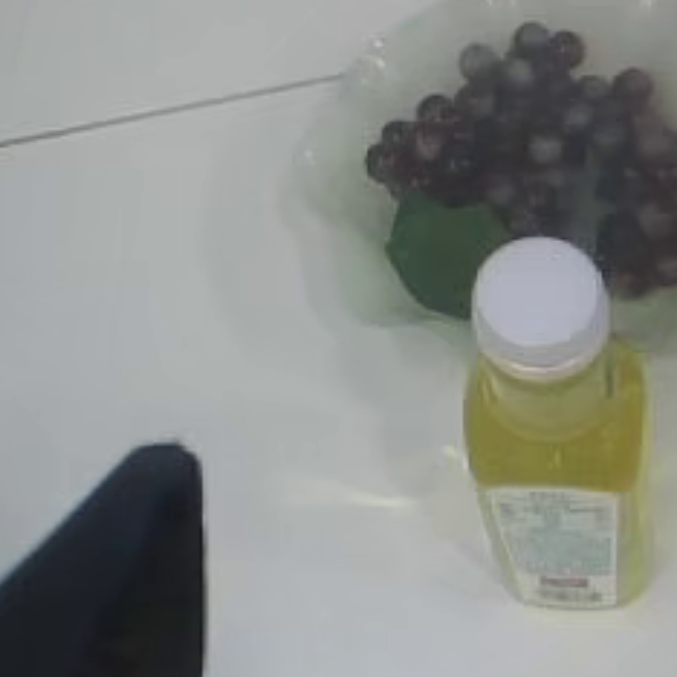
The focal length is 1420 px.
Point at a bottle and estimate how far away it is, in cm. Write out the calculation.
Pixel: (556, 409)
Edge pixels: (466, 424), (646, 420)
Apparent size = sqrt((646 - 466)^2 + (424 - 420)^2) = 180 px
True size: about 5.9 cm
Depth = focal length * true size / apparent size = 1420 * 5.9 / 180 = 46.5 cm
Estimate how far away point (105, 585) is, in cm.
9.2
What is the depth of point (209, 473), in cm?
62.2
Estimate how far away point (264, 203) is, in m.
0.700
